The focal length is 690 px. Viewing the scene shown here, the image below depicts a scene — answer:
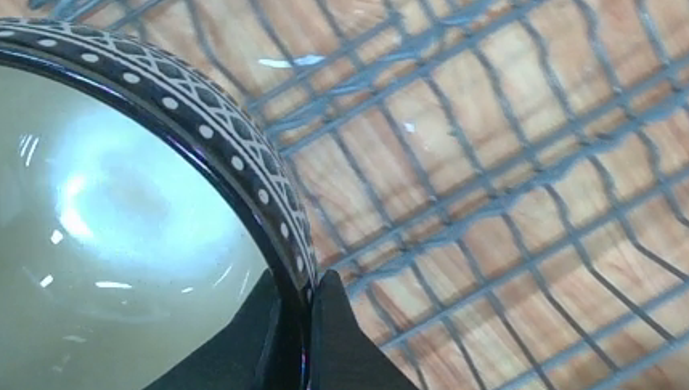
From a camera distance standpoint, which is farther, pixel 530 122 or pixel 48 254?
pixel 530 122

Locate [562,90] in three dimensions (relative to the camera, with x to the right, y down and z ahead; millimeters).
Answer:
(118, -56, 375)

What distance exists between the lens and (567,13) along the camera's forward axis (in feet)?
1.206

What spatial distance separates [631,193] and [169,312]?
30.1cm

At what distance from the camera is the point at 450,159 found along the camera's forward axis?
1.258 ft

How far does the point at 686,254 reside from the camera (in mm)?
407

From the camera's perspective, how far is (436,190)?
1.269ft

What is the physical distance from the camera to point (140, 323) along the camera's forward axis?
0.181 m

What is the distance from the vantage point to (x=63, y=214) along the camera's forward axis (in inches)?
7.03

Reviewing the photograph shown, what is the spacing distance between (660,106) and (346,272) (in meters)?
0.195

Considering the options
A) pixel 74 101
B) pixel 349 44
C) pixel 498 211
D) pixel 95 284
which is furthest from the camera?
pixel 498 211

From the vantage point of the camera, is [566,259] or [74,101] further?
[566,259]

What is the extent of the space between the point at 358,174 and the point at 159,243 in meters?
0.207

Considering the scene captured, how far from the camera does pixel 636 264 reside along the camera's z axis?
40.6cm

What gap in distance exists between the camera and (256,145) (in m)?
0.124

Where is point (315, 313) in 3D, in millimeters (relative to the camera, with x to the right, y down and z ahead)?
(-5, 20, 114)

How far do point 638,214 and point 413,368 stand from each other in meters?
0.158

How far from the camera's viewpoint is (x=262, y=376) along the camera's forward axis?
9.0 centimetres

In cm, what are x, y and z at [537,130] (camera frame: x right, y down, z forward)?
(10.6, -3.5, 38.3)

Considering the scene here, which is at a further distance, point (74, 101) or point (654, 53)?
point (654, 53)

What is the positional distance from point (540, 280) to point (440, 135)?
0.103 m

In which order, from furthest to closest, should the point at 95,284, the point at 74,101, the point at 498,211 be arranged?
the point at 498,211, the point at 95,284, the point at 74,101

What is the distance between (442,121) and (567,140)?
72 mm
